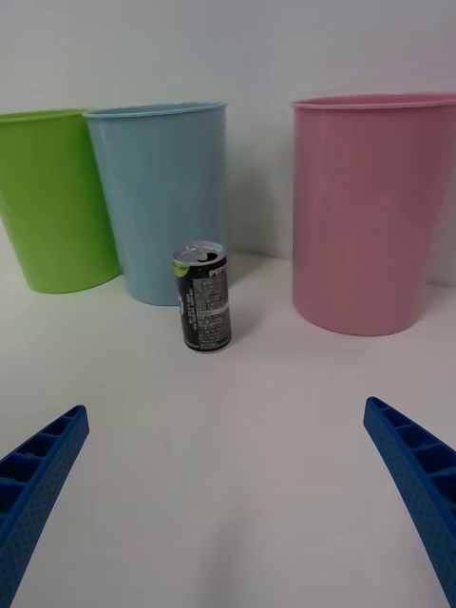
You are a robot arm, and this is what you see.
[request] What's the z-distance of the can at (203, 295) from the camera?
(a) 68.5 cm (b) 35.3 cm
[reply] (b) 35.3 cm
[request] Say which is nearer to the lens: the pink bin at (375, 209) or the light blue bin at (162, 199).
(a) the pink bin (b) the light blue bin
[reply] (a) the pink bin
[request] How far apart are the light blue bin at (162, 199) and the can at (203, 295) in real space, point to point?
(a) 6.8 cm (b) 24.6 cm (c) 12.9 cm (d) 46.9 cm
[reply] (c) 12.9 cm
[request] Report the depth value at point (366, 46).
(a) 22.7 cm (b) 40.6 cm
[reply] (b) 40.6 cm
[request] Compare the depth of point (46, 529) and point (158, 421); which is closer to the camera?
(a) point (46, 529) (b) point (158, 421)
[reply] (a) point (46, 529)
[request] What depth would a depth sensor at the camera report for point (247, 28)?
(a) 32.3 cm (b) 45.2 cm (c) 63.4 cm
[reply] (b) 45.2 cm
